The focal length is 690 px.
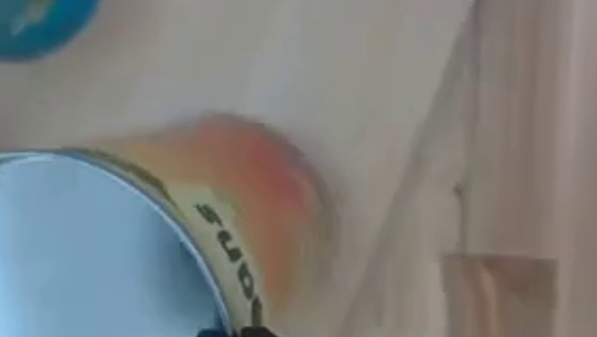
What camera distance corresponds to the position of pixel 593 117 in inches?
10.61

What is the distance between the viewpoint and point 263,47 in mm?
227

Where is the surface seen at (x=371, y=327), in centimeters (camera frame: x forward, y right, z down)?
(26.6, 2.7, 6.1)

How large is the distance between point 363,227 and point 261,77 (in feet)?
0.19

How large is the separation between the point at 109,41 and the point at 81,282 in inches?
5.09

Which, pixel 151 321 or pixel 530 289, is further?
pixel 530 289

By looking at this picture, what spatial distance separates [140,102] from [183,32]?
1.05 inches

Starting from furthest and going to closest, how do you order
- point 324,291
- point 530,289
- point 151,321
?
point 530,289
point 324,291
point 151,321

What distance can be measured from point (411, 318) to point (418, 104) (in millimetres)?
87

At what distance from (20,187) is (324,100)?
123 millimetres

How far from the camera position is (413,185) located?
0.27m

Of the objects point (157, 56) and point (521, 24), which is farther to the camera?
point (521, 24)

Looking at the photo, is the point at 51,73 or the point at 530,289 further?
the point at 530,289

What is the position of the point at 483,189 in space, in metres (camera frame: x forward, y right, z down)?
(0.269, 0.066, 0.009)

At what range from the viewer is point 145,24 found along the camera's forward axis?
0.23m

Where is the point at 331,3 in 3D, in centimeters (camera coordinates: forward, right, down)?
(22.8, 0.9, -5.2)

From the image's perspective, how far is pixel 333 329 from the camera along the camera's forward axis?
0.22m

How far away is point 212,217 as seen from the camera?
0.12 metres

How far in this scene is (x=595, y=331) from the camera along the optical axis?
0.866 ft

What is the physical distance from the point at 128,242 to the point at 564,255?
19.3 centimetres

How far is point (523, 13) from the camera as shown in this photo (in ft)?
0.90

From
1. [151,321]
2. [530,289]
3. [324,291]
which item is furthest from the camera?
[530,289]

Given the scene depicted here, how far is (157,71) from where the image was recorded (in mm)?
228
